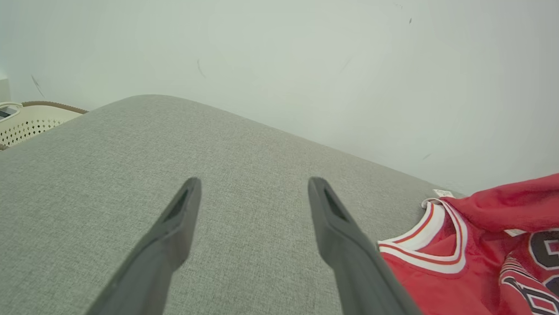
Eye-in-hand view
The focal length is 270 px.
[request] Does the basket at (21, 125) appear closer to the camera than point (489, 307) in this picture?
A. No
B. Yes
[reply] A
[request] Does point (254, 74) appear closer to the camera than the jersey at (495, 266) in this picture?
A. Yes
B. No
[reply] B
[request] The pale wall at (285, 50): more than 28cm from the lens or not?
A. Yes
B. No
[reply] A
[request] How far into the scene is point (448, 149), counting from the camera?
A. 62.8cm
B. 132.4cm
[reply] A
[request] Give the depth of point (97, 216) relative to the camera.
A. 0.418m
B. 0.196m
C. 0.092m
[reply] B
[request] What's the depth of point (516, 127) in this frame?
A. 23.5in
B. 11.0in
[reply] A
